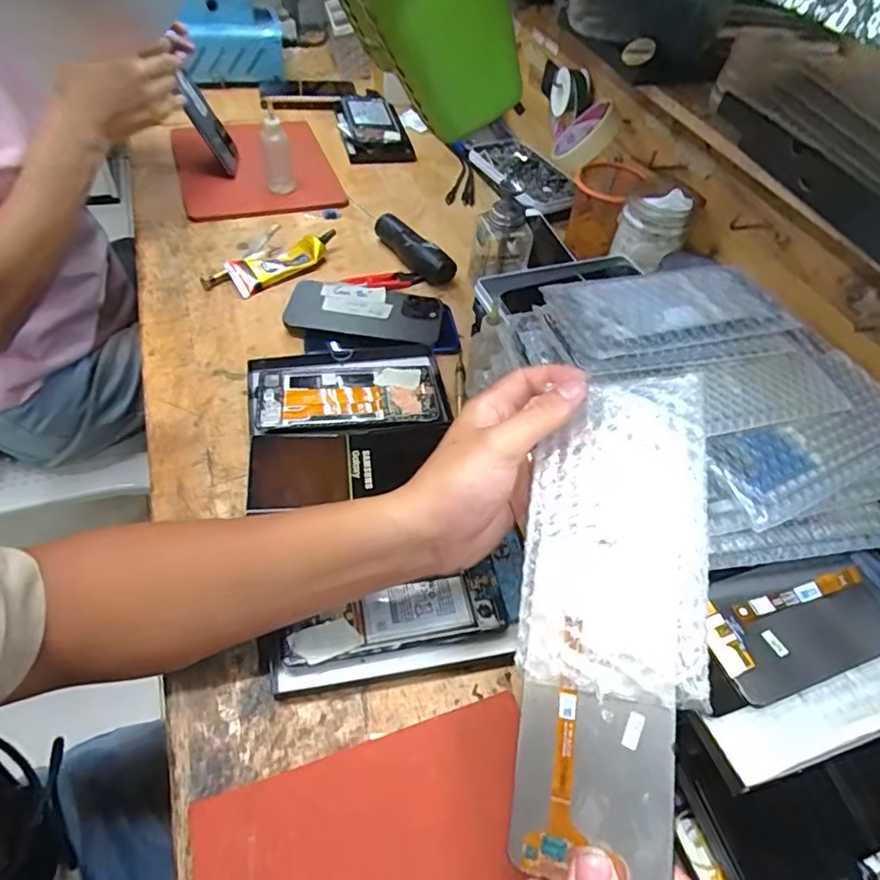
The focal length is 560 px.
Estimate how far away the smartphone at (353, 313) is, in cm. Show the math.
Edge pixels: (286, 303), (442, 323)
Physical span parallel to the image plane ~ 16.6 cm
Apparent span = sqrt((442 - 286)**2 + (323 - 303)**2) = 157 px
Distance from the camera = focal length * physical span / apparent span = 560 * 16.6 / 157 = 59.2 cm
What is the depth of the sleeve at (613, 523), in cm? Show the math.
Edge pixels: (609, 381), (613, 696)
Physical span parallel to the image plane ~ 16.6 cm
Apparent span = sqrt((613 - 609)**2 + (696 - 381)**2) = 315 px
Distance from the camera = focal length * physical span / apparent span = 560 * 16.6 / 315 = 29.5 cm
